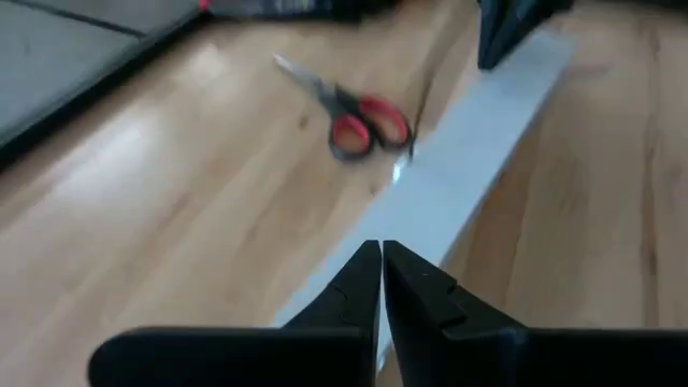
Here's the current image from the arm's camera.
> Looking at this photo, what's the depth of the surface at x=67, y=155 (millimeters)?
309 mm
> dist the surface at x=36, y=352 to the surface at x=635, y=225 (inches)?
16 in
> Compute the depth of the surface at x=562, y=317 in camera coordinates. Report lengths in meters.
0.21 m
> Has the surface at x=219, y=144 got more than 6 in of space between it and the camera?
yep
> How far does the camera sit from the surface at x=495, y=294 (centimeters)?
22 cm
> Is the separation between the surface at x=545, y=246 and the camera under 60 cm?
yep
